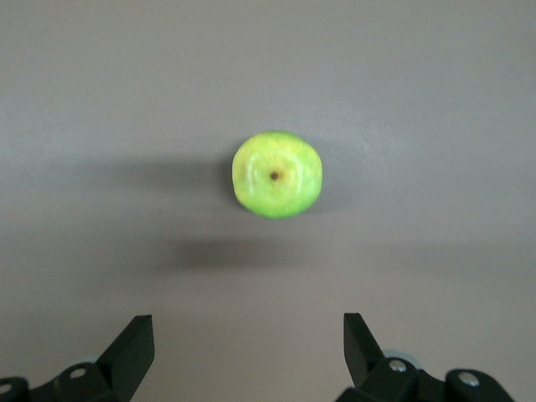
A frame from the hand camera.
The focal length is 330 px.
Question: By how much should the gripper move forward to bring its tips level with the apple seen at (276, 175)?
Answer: about 11.0 cm

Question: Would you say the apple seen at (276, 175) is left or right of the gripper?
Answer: right

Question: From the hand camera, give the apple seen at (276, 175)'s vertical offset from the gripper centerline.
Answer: 6.9 cm up

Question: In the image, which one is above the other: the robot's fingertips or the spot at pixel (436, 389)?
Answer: the robot's fingertips

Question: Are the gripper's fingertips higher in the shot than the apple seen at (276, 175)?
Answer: no

